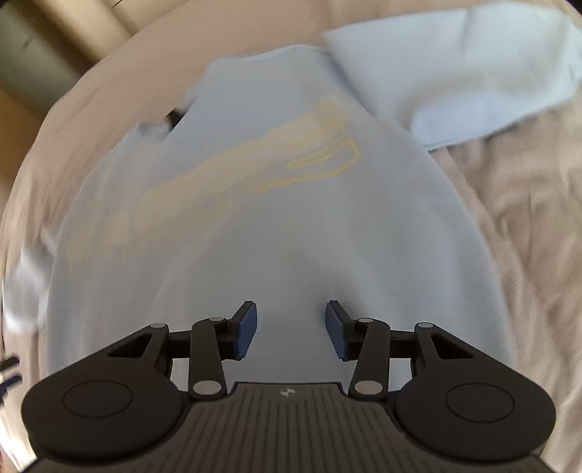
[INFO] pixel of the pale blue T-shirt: column 276, row 225
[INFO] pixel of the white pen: Not found
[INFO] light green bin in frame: No
